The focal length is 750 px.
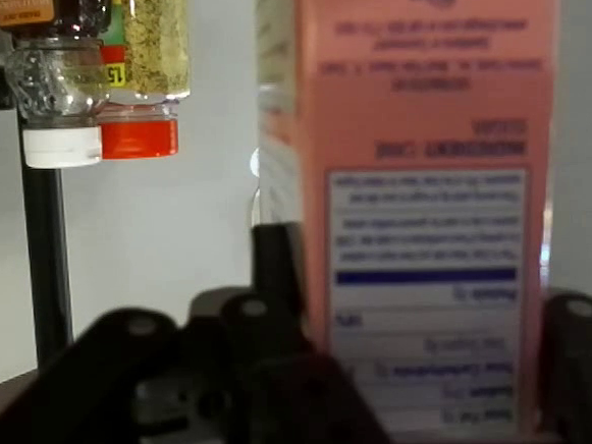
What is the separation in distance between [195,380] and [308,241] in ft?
0.09

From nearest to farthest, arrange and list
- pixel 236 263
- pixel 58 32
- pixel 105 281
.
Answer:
1. pixel 58 32
2. pixel 105 281
3. pixel 236 263

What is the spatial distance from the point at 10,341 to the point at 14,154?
190 millimetres

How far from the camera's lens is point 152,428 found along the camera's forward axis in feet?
0.38

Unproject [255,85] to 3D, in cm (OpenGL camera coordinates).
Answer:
(-5.9, 19.6, -106.1)

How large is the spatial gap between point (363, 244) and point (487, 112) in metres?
0.03

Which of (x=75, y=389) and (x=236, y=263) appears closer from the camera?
(x=75, y=389)

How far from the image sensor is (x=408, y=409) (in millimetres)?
128

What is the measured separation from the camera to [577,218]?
301.2 centimetres

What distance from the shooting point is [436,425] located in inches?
5.05

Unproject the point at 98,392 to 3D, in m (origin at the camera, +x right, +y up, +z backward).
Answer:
(-0.027, -0.023, -0.101)

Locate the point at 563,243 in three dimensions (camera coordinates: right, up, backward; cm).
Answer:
(104.3, -8.4, -304.0)

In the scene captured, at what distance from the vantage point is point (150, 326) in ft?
0.39

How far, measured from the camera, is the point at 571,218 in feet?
9.91

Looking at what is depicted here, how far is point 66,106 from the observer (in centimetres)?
36.7

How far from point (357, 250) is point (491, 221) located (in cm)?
2.2

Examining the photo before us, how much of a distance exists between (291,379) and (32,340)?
28.61 inches

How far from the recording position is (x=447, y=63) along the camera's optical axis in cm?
11.4

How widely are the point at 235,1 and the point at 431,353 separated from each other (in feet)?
3.08

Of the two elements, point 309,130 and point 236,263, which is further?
point 236,263

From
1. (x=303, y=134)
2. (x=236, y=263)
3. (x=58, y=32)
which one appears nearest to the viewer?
(x=303, y=134)

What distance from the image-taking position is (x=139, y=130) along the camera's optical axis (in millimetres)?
410
